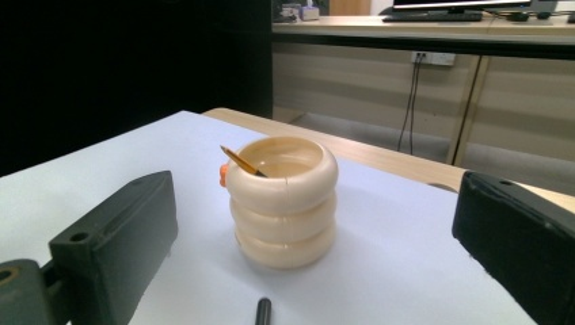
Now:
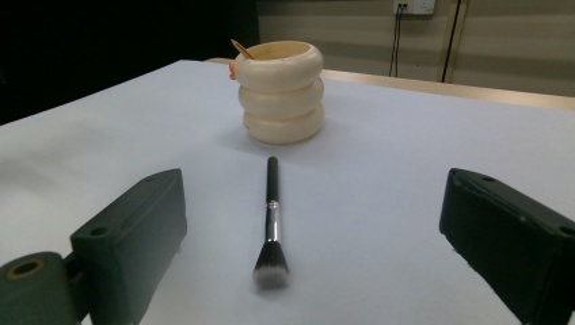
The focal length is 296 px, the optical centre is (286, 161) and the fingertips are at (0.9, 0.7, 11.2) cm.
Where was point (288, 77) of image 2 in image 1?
[291, 200]
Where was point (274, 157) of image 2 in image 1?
[267, 299]
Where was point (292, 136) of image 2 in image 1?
[293, 261]
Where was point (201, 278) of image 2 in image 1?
out of view
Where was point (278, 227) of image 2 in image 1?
out of view
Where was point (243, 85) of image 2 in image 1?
[234, 199]
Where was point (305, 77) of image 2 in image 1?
[313, 199]
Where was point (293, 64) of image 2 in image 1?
[299, 182]
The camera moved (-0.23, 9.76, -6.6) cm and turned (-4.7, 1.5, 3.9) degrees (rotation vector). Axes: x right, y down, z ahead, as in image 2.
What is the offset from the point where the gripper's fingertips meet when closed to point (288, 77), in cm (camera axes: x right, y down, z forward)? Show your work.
In image 1: (291, 200)
Lens distortion: small
Without the rotation = (291, 200) rotated by (4.7, -1.5, -3.9) degrees = (285, 175)
Shift in y = 175 − 77 = 98 px
Pixels from centre = 175 − 161 = 14 px
Depth = (focal length × move down − pixels from centre × move ahead) / shift = (296 × 9.76 − 14 × (-6.6)) / 98 = (2888.96 − (-92.4)) / 98 = 2981.36 / 98 = 30.4 cm
Right of the camera = (x − centre x) × depth / focal length = (288 − 286) × 30.4 / 296 = 0.2 cm
Down from the camera = (y − centre y) × depth / focal length = (77 − 161) × 30.4 / 296 = -8.6 cm
Offset = (right, down, depth) − fingertips = (0.2, -8.6, 30.4) − (0.9, 0.7, 11.2) = (-0.7, -9.3, 19.2) cm
Would the fingertips close on that exact spot? no
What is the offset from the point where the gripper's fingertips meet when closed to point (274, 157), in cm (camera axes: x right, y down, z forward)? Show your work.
In image 1: (267, 299)
Lens distortion: small
Without the rotation = (267, 299) rotated by (4.7, -1.5, -3.9) degrees = (268, 272)
Shift in y = 272 − 157 = 115 px
Pixels from centre = 272 − 161 = 111 px
Depth = (focal length × move down − pixels from centre × move ahead) / shift = (296 × 9.76 − 111 × (-6.6)) / 115 = (2888.96 − (-732.6)) / 115 = 3621.56 / 115 = 31.5 cm
Right of the camera = (x − centre x) × depth / focal length = (274 − 286) × 31.5 / 296 = -1.3 cm
Down from the camera = (y − centre y) × depth / focal length = (157 − 161) × 31.5 / 296 = -0.4 cm
Offset = (right, down, depth) − fingertips = (-1.3, -0.4, 31.5) − (0.9, 0.7, 11.2) = (-2.2, -1.1, 20.3) cm
Would the fingertips close on that exact spot? no
